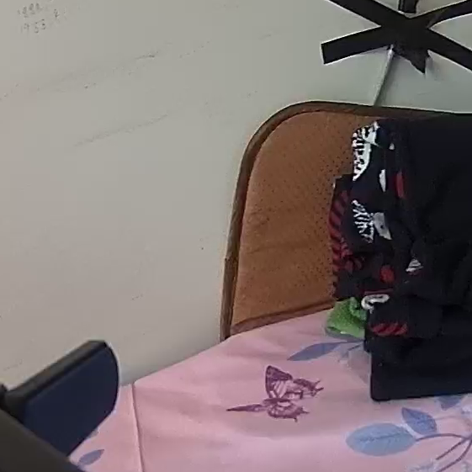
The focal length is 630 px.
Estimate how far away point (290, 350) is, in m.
0.545
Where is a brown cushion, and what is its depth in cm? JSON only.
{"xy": [275, 273], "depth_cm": 57.2}
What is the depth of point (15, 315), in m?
0.506
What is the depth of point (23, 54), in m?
0.448
